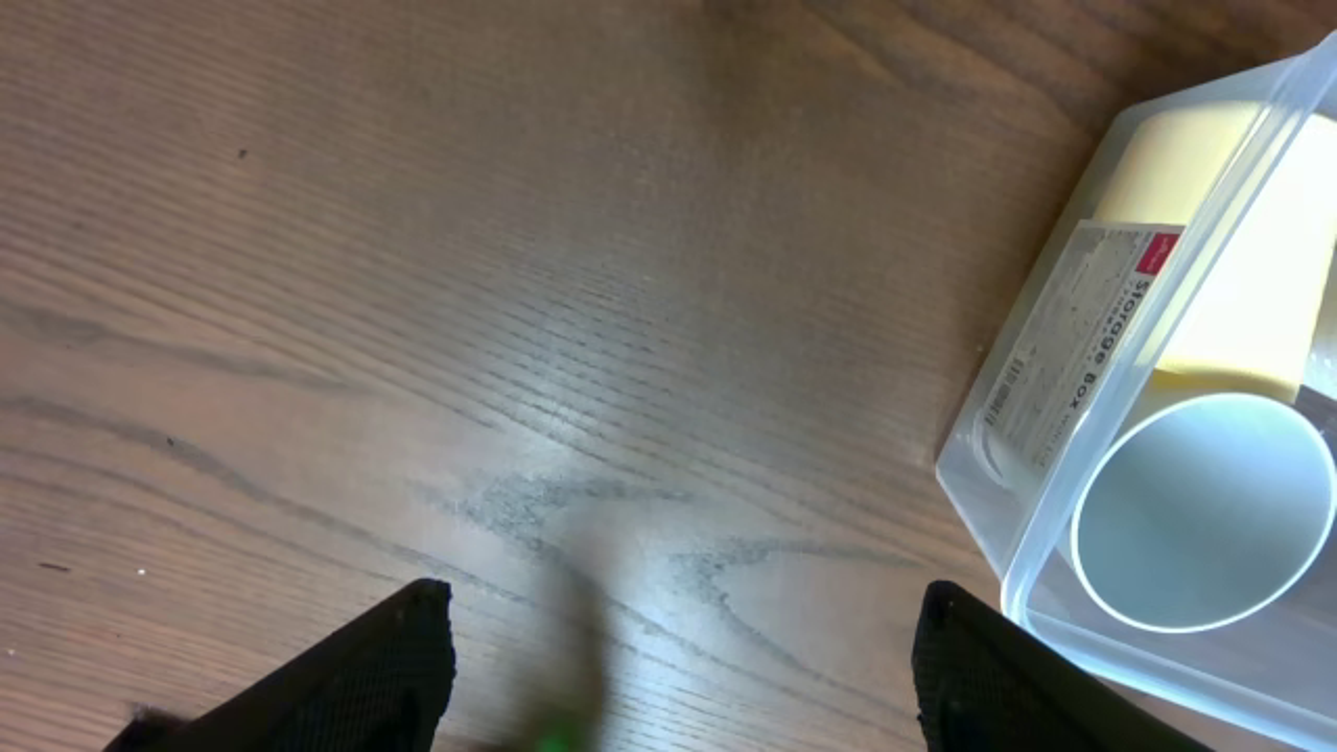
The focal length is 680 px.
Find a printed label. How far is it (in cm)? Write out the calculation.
Position in the image: (1116, 253)
Edges: (1009, 447), (1132, 224)
Span in the image = √((1132 - 1009)² + (447 - 224)²) = 255 px
Real span ≈ 7.9 cm
Depth = focal length × real span / span in the image = 680 × 7.9 / 255 = 21.1 cm
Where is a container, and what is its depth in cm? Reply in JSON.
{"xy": [1241, 688], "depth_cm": 21.2}
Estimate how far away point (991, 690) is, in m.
0.07
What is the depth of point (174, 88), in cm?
25.0
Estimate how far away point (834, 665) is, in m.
0.32
